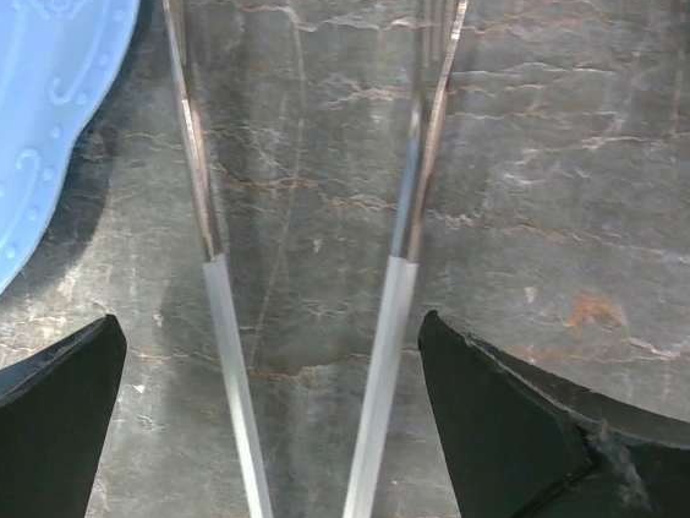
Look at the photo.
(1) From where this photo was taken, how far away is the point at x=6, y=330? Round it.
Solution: 16 centimeters.
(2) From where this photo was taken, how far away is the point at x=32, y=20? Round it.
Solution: 15 centimeters.
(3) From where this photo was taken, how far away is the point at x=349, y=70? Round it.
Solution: 17 centimeters.
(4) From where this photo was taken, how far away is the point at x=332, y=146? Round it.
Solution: 17 centimeters.
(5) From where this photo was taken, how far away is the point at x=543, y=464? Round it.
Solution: 9 centimeters.
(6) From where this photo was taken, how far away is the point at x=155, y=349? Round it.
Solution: 17 centimeters.
